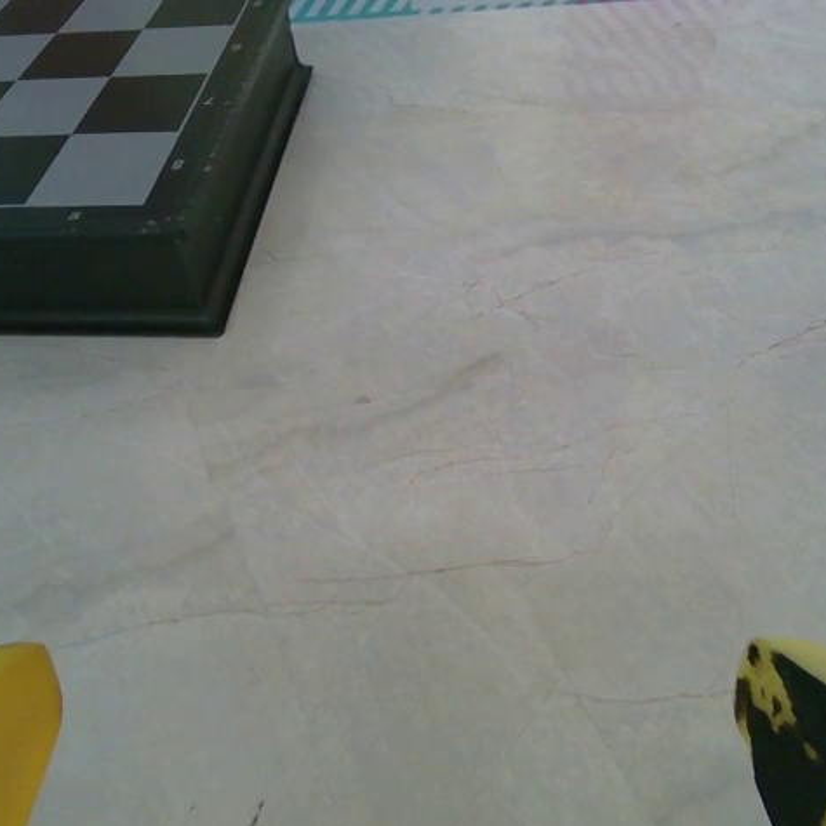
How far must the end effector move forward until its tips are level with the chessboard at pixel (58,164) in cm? 17.4 centimetres
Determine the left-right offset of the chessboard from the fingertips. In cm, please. left: 11.2 centimetres
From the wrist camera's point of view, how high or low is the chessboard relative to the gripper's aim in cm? up: 4.9 centimetres
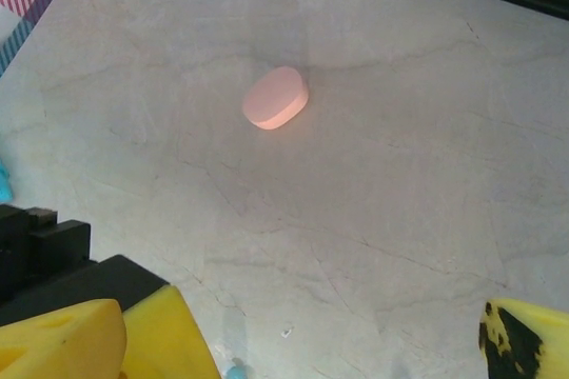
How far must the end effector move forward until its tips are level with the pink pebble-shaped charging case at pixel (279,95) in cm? 27.4 centimetres
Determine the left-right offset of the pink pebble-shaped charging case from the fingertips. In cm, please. left: 1.5 centimetres
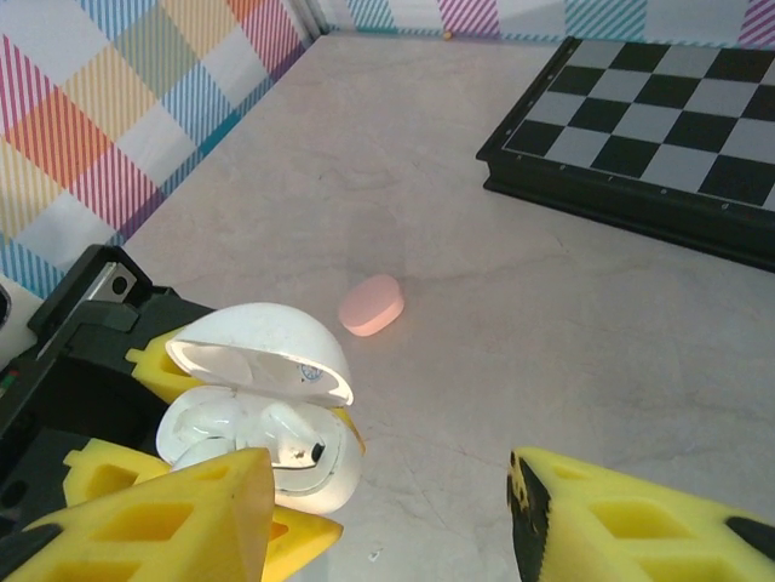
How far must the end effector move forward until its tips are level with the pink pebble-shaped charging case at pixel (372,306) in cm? 29.1 centimetres
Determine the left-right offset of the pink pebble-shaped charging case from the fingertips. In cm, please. left: 1.1 centimetres
